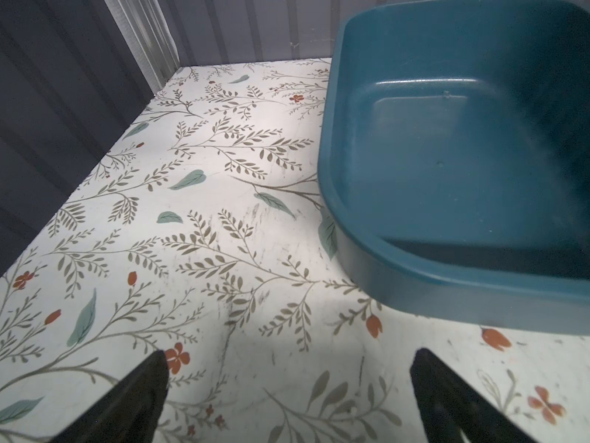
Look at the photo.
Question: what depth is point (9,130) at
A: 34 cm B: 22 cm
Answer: B: 22 cm

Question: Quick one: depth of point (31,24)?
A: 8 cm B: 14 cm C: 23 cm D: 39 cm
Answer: C: 23 cm

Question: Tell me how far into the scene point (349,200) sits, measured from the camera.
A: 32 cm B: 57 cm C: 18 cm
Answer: C: 18 cm

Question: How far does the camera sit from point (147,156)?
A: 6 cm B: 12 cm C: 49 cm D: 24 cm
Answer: D: 24 cm

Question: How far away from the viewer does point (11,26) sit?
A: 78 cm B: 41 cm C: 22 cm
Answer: C: 22 cm

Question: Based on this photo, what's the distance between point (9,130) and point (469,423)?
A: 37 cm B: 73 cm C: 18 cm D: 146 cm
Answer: A: 37 cm

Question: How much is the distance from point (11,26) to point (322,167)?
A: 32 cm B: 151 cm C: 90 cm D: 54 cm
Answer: A: 32 cm

